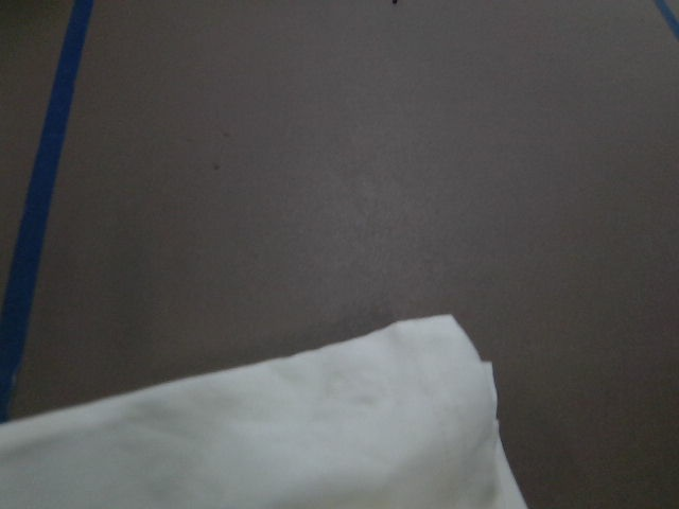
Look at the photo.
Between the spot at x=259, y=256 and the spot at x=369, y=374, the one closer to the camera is the spot at x=369, y=374.
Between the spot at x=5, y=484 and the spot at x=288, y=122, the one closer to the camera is the spot at x=5, y=484.
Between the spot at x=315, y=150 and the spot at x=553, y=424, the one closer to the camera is the spot at x=553, y=424.
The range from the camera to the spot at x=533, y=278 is 0.23 m.
